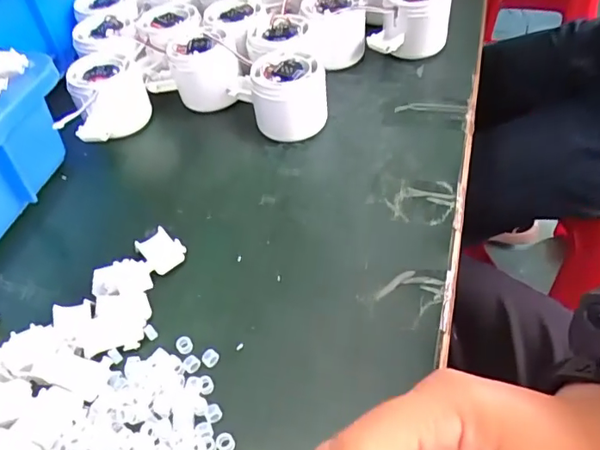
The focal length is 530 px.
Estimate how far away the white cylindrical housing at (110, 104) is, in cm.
43.4
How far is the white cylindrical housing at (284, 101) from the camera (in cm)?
42.3
